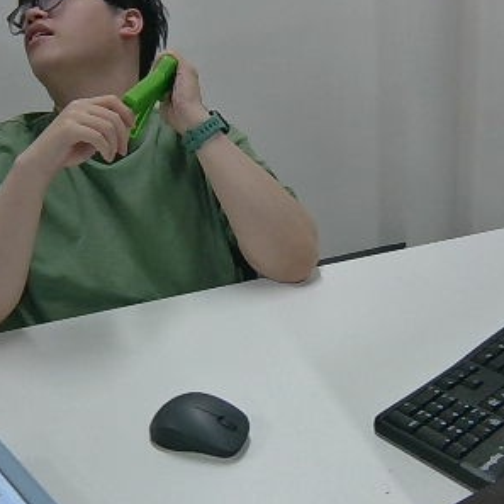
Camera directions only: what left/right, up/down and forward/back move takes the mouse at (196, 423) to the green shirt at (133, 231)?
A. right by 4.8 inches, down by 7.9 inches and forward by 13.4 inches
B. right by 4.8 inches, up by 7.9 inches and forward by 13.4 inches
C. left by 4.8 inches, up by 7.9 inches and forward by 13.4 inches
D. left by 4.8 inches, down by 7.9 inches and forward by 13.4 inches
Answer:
C
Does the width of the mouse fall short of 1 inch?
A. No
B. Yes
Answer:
A
